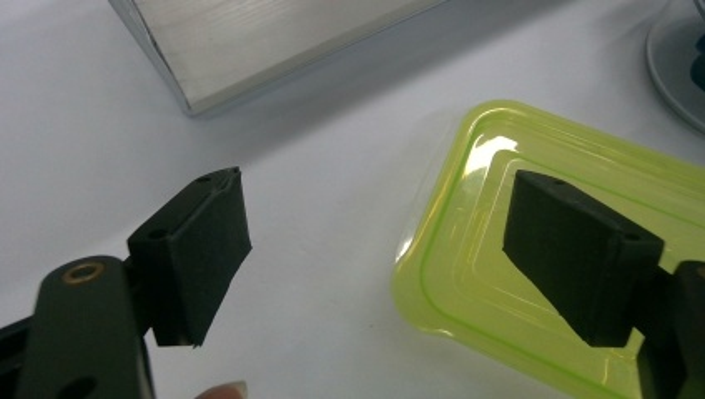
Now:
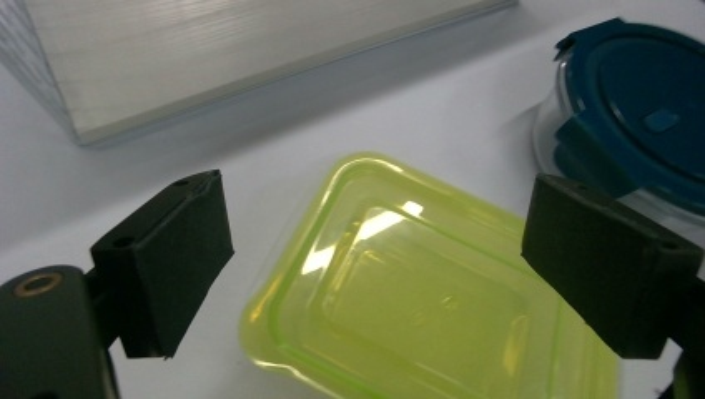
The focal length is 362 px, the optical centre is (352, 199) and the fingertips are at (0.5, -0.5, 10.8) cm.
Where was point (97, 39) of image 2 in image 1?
[193, 7]
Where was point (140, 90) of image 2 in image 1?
[241, 55]
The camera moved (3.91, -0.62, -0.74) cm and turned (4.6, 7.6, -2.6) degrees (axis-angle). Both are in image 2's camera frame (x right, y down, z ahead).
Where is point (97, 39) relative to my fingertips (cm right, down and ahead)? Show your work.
Same point in image 1: (193, 7)
Lens distortion: small
With the camera's turn undone = (193, 7) rotated by (-4.6, -7.6, 2.6) degrees = (149, 23)
Disparity in x = 149 - 97 = 52 px
Pixels from centre = 149 - 352 = -203 px
Depth = (focal length × move right - pixels from centre × move ahead) / disparity = (362 × 3.91 - (-203) × (-0.74)) / 52 = (1415.42 - 150.22) / 52 = 1265.2 / 52 = 24.3 cm
Right of the camera ≈ -17.3 cm
Down from the camera ≈ -11.0 cm
Offset = (right, down, depth) - fingertips = (-17.3, -11.0, 24.3) - (0.5, -0.5, 10.8) = (-17.8, -10.5, 13.5) cm
Between the fingers? no
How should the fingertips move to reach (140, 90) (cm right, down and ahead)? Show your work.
Same point in image 1: (241, 55)
Lens distortion: small
With the camera's turn undone = (241, 55) rotated by (-4.6, -7.6, 2.6) degrees = (196, 76)
Disparity in x = 196 - 140 = 56 px
Pixels from centre = 196 - 352 = -156 px
Depth = (focal length × move right - pixels from centre × move ahead) / disparity = (362 × 3.91 - (-156) × (-0.74)) / 56 = (1415.42 - 115.44) / 56 = 1299.98 / 56 = 23.2 cm
Right of the camera ≈ -13.7 cm
Down from the camera ≈ -7.1 cm
Offset = (right, down, depth) - fingertips = (-13.7, -7.1, 23.2) - (0.5, -0.5, 10.8) = (-14.2, -6.6, 12.4) cm
Between the fingers? no
